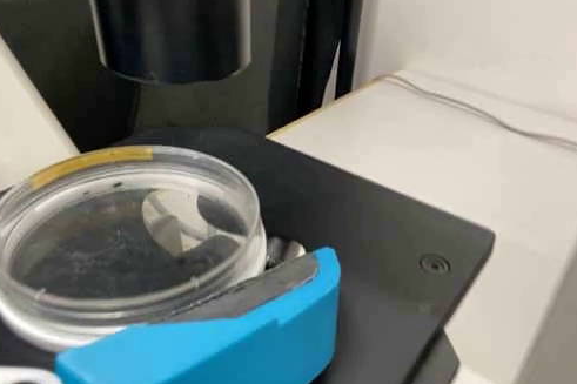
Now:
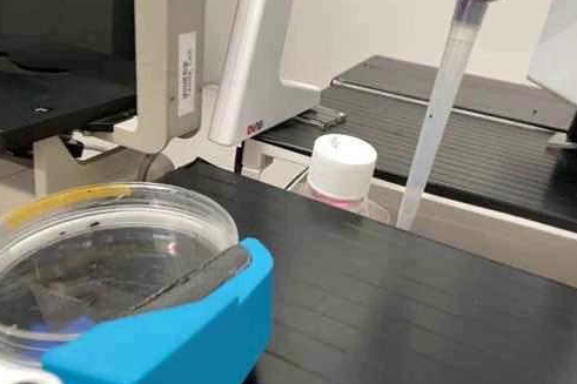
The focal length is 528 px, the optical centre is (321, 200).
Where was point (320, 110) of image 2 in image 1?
out of view
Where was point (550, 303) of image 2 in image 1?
out of view
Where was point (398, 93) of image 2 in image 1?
out of view
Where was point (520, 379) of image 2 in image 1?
out of view
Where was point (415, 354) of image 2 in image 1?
out of view
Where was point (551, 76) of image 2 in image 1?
out of view
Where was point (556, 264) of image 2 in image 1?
out of view
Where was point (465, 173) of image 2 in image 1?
out of view
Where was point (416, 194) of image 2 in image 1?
out of view
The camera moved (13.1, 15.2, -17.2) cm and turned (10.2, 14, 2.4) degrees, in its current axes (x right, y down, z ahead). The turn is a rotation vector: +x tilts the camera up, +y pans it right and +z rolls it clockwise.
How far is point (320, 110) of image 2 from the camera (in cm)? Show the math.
Same point in image 1: out of view, so can't triangulate
Depth by eye ≈ 46.7 cm
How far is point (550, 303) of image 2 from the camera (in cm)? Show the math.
Same point in image 1: out of view, so can't triangulate
Depth by eye ≈ 24.3 cm
